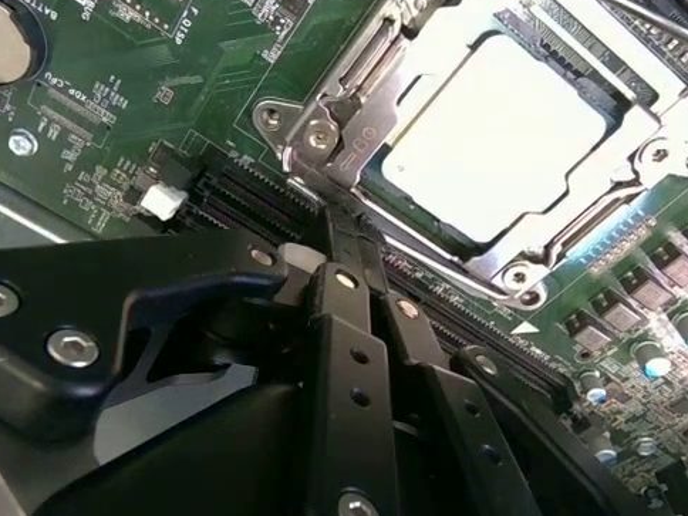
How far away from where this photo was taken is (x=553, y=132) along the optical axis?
13.9cm

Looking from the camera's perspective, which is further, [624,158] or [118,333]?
[624,158]

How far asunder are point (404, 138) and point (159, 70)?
2.49 inches

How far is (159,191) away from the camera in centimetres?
13.7

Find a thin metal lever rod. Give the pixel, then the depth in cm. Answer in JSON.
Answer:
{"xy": [640, 10], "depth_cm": 12.9}

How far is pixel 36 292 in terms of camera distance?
7.2cm

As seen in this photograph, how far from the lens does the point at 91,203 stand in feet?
0.52

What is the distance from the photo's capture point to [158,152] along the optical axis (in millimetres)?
151

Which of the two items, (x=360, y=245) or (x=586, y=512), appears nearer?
(x=586, y=512)

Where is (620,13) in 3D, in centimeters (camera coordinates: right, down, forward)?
(6.1, -5.4, 13.0)

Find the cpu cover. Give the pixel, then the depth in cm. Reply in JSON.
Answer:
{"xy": [383, 56], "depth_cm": 13.1}

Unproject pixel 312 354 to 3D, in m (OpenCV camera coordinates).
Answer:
(-0.005, 0.016, 0.091)

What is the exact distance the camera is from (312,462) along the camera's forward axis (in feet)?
0.22

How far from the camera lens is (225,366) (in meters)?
0.11

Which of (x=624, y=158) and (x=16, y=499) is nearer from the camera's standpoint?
(x=16, y=499)

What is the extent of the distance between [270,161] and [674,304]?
0.13m

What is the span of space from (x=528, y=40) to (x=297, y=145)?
0.06m

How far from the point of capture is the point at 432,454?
0.09 metres
